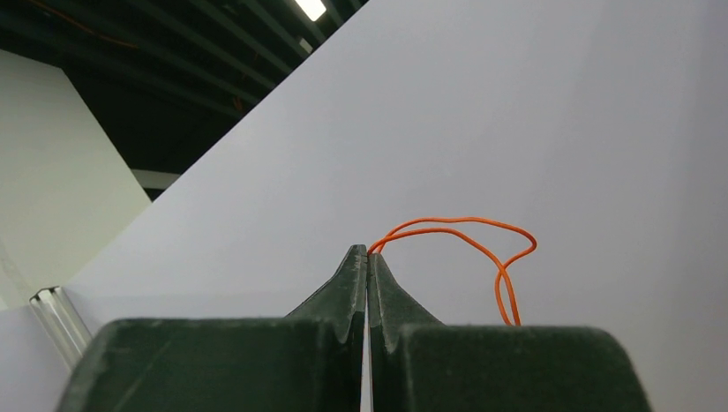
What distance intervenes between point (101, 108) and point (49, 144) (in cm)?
75.6

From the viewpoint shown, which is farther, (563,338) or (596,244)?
(596,244)

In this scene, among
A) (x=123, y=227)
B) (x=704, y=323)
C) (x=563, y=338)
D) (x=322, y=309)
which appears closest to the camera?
(x=563, y=338)

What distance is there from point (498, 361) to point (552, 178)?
479mm

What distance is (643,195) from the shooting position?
431 mm

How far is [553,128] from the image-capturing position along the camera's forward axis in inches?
17.98

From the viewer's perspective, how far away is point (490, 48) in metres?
0.475

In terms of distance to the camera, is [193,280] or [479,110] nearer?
[479,110]

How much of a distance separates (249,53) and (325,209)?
2.053 metres

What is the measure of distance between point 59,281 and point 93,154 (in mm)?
567

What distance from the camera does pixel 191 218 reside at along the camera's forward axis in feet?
1.880

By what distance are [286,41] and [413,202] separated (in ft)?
6.979

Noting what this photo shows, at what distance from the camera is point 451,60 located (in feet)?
1.600

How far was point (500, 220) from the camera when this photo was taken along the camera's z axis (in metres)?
0.472

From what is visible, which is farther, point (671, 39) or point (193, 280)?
point (193, 280)

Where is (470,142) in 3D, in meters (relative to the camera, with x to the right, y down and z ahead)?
(0.136, -0.080, 0.482)

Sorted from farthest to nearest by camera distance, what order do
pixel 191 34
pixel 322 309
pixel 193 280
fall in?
pixel 191 34, pixel 193 280, pixel 322 309

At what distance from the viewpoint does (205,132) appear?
2480mm

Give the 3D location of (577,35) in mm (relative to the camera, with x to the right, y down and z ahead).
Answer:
(255, -203, 449)

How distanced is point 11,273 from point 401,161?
92.5 centimetres

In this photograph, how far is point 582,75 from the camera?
44.8 cm

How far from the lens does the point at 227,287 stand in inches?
22.00

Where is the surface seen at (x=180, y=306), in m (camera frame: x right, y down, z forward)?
(-0.277, 0.152, 0.575)
